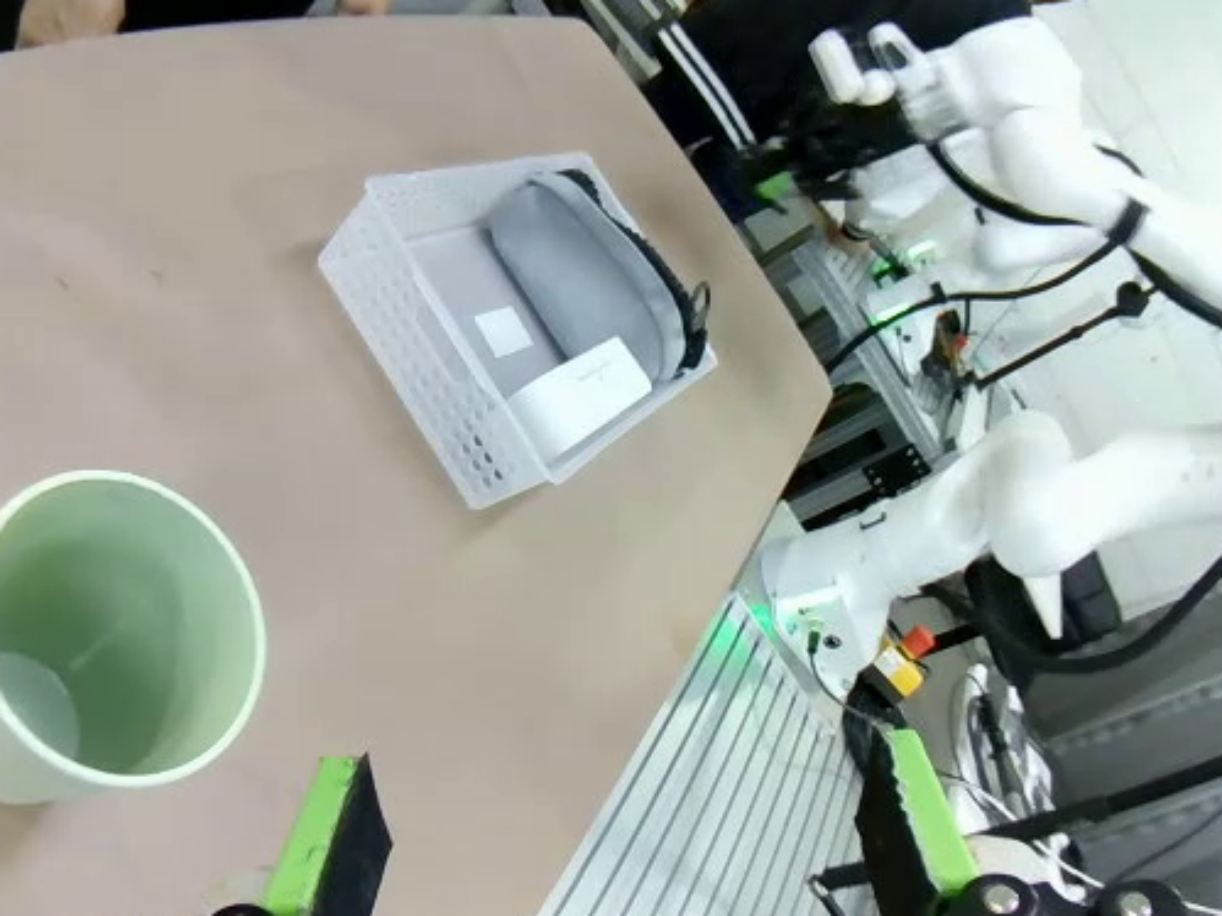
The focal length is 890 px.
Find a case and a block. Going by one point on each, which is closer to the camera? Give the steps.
Case: pixel (579, 263), depth ≈ 66.0 cm
Block: pixel (579, 393), depth ≈ 56.6 cm
Comparison: 56.6 < 66.0
Answer: block
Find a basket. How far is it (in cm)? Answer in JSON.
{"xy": [412, 317], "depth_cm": 51.5}
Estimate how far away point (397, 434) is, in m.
0.540
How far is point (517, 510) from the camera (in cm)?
59.2
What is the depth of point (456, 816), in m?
0.457
